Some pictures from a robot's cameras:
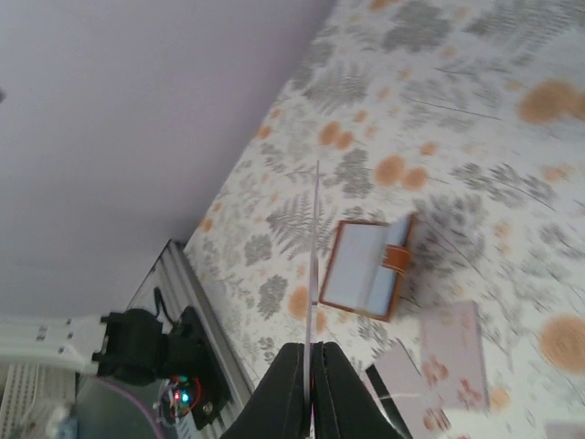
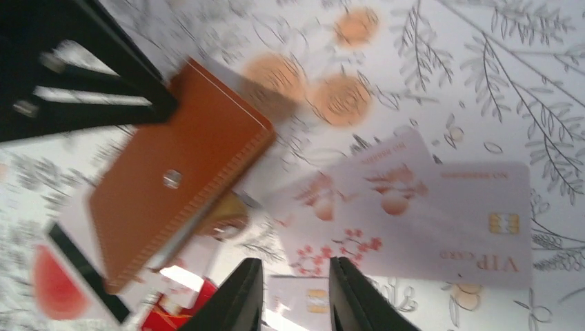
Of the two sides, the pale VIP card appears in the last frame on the right.
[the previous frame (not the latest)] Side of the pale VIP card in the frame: right.
